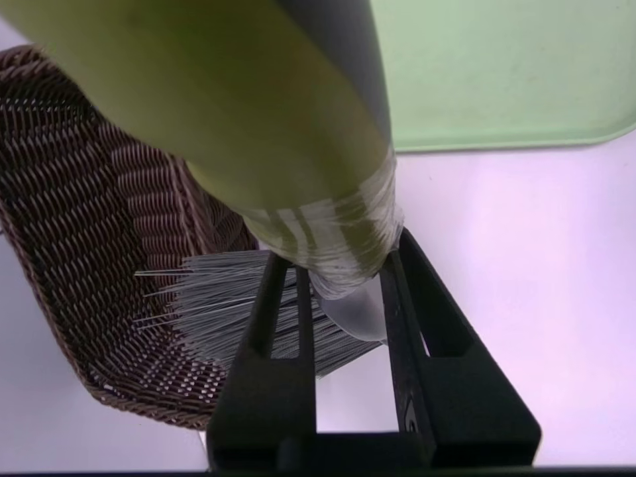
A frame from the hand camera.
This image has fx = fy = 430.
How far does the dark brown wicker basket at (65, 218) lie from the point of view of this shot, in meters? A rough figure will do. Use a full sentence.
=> The dark brown wicker basket at (65, 218) appears at a camera distance of 0.36 m.
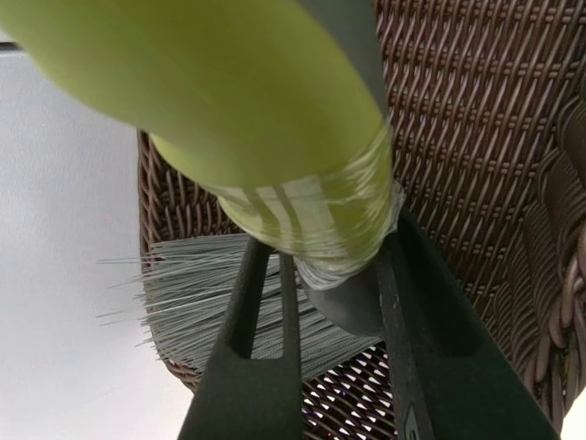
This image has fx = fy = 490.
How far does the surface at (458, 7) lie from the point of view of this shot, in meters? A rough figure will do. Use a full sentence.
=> The surface at (458, 7) appears at a camera distance of 0.21 m.
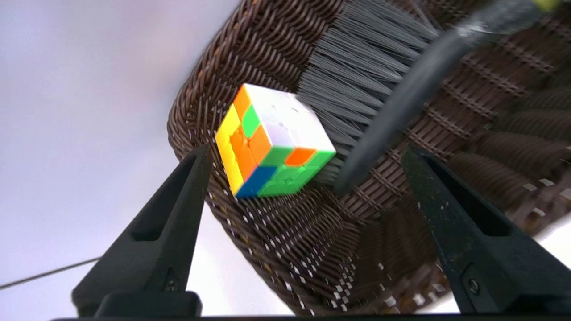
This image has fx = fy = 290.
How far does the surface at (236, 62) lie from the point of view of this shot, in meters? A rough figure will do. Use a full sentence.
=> The surface at (236, 62) appears at a camera distance of 0.20 m.
